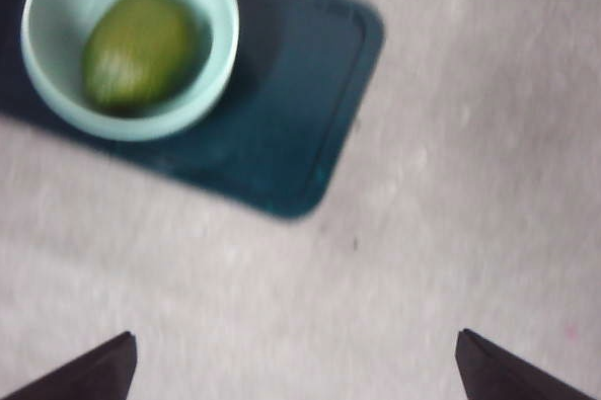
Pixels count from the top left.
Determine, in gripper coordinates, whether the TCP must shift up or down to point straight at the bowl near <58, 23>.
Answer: You'd move up.
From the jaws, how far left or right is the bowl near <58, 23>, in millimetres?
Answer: Should be 143 mm to the left.
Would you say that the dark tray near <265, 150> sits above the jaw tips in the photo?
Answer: Yes.
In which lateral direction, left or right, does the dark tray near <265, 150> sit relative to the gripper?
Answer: The dark tray near <265, 150>? left.
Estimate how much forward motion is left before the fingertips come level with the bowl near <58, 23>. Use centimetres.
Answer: It's 20 cm.
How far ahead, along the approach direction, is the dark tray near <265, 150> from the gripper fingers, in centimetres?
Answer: 21 cm ahead.
